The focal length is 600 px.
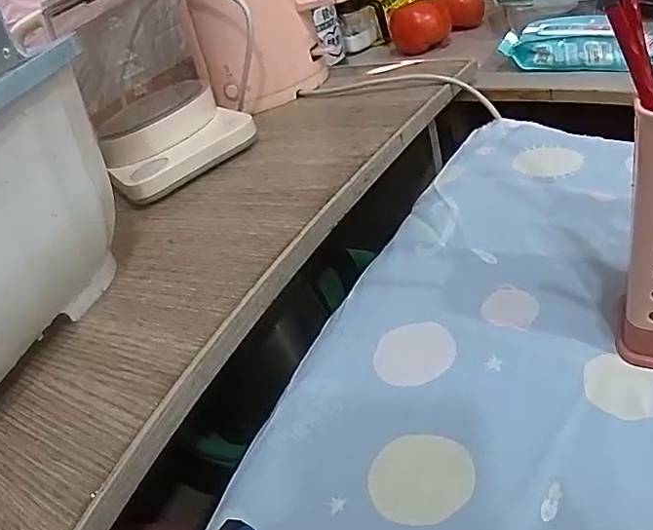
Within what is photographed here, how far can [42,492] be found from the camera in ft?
0.95

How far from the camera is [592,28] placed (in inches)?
24.14

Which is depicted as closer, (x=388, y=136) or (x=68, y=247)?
(x=68, y=247)

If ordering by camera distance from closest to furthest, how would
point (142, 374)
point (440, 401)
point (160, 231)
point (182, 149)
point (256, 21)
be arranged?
point (440, 401) → point (142, 374) → point (160, 231) → point (182, 149) → point (256, 21)

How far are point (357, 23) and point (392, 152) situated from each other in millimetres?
430

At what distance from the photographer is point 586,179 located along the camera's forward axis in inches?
17.53

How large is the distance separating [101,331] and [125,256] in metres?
0.09

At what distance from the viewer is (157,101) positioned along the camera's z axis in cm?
58.9

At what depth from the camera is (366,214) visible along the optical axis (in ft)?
1.76

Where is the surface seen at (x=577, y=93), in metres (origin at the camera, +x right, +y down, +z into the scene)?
(0.255, -0.190, 0.581)

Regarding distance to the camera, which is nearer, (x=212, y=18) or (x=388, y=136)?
(x=388, y=136)

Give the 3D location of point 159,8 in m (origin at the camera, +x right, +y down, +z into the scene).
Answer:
(-0.226, -0.317, 0.687)

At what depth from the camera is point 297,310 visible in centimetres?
47.2

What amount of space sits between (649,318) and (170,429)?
10.44 inches

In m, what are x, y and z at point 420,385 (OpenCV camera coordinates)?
(0.051, 0.066, 0.323)

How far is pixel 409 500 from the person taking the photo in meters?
0.27

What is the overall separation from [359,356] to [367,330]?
0.02 metres

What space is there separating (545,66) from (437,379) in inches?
18.18

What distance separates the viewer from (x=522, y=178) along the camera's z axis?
46.8cm

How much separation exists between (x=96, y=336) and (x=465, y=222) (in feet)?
0.91

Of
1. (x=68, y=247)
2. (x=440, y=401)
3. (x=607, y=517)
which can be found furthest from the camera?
(x=68, y=247)

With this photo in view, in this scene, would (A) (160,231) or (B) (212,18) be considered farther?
(B) (212,18)

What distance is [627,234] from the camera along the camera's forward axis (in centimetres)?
37.7
